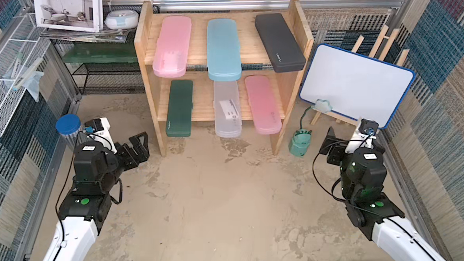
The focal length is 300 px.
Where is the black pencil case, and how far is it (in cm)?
(284, 54), 66.8 cm
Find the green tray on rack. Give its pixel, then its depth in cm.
(80, 52), 101.5 cm
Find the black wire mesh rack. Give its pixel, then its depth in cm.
(90, 78), 120.0 cm
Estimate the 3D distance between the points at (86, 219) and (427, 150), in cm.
96.2
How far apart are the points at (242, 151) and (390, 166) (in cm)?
51.0
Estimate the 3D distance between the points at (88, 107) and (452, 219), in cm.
125.4
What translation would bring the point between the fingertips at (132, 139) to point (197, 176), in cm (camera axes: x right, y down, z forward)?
17.1, 13.6, 18.6
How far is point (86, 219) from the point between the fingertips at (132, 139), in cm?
29.3
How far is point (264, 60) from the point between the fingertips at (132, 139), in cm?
40.2
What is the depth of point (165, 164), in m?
1.016
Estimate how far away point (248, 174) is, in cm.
100.5
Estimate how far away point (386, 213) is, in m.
0.586
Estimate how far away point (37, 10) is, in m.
0.821
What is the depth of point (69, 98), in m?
1.241
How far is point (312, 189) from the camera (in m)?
0.980
